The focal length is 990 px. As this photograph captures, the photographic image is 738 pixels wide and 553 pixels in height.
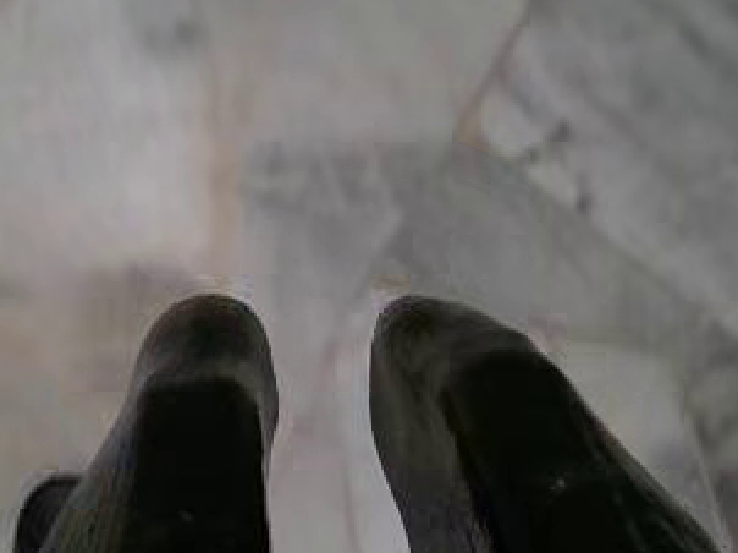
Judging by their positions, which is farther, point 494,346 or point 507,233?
point 507,233

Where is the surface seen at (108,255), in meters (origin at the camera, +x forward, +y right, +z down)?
(0.649, -0.175, -0.013)

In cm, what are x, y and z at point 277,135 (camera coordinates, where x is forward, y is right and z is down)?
(67.7, -6.3, -9.6)

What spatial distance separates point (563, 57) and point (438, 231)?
156 millimetres

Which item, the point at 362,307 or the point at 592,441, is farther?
the point at 362,307

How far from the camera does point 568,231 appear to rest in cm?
71.1

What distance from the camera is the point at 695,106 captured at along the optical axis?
73.8 cm

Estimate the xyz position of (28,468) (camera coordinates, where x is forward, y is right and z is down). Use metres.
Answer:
(0.625, -0.223, 0.127)

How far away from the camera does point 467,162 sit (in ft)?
2.303

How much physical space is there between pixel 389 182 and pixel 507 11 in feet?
0.498

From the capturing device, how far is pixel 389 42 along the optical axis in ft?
2.296

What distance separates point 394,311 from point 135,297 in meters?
0.565

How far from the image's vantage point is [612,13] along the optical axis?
734mm

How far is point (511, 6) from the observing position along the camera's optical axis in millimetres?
721

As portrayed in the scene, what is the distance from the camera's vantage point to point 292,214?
67.4cm

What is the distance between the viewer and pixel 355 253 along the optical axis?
2.232 feet

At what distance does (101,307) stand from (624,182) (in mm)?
374

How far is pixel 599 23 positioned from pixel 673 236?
0.159 metres

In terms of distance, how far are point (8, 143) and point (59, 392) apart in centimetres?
17.3

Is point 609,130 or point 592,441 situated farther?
point 609,130

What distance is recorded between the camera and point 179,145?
2.184 ft
